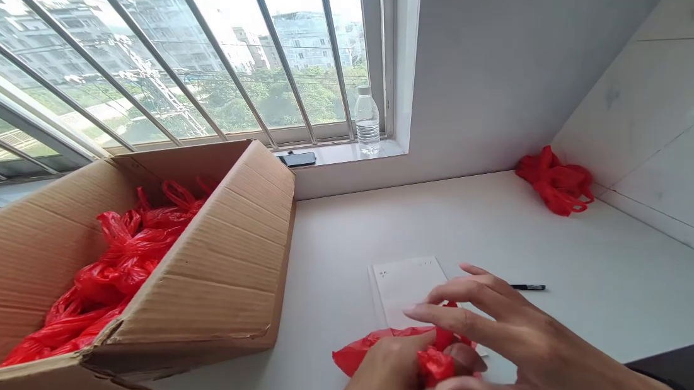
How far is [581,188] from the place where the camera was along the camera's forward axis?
0.50 m

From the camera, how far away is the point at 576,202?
0.45 metres

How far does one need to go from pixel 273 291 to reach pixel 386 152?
1.737 ft

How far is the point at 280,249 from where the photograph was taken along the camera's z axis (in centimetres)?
36.1

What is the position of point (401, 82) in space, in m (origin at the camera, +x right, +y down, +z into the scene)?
(0.147, -0.400, 0.518)

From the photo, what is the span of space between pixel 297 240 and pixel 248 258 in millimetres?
371

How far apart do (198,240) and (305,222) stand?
0.40 metres

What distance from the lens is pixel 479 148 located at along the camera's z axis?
596 mm

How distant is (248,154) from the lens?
16.76 inches

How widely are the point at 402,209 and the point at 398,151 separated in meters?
0.24

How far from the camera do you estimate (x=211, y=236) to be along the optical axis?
0.27 metres

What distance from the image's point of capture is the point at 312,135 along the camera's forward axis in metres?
0.67

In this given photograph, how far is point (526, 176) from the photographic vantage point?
0.58m

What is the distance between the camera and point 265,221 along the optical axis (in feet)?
1.18

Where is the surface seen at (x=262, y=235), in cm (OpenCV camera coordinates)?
(-13.3, 8.6, 34.0)

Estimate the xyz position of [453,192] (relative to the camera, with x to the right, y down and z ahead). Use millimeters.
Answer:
(343, -10, 598)
